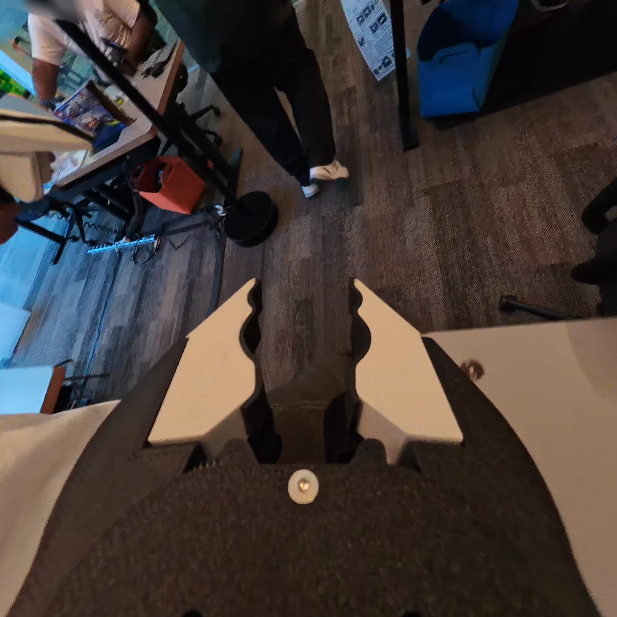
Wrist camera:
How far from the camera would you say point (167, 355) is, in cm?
8.5
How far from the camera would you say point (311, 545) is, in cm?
4.3
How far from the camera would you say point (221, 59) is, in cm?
93.1
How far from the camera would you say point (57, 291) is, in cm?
249.2
